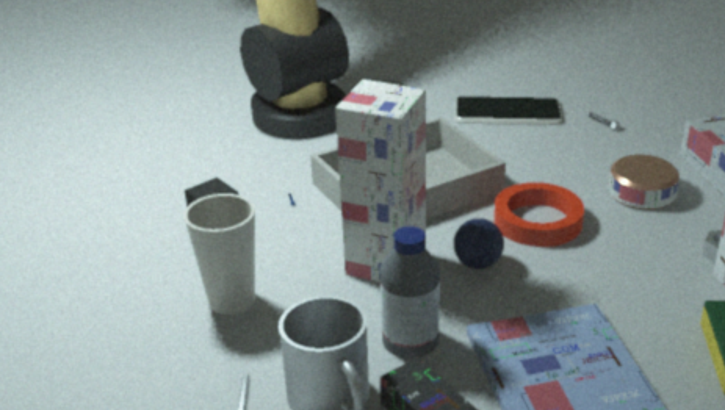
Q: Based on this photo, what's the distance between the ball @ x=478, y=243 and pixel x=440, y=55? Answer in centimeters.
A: 60.3 centimeters
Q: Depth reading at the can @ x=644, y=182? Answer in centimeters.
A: 115.3 centimeters
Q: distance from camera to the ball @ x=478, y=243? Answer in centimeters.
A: 103.9 centimeters
